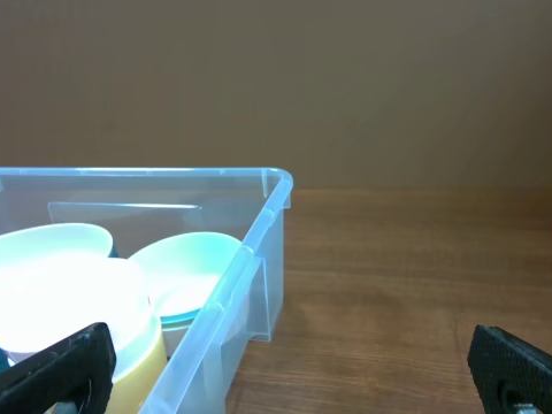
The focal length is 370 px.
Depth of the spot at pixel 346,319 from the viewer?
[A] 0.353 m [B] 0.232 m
A
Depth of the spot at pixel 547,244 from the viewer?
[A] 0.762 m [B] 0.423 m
B
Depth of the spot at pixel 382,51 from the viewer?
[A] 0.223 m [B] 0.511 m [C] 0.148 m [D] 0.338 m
B
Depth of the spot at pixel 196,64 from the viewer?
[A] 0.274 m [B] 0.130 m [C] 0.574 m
C
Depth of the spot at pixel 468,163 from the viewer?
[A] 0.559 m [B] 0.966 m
A
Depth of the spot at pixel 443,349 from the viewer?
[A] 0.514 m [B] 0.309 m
B
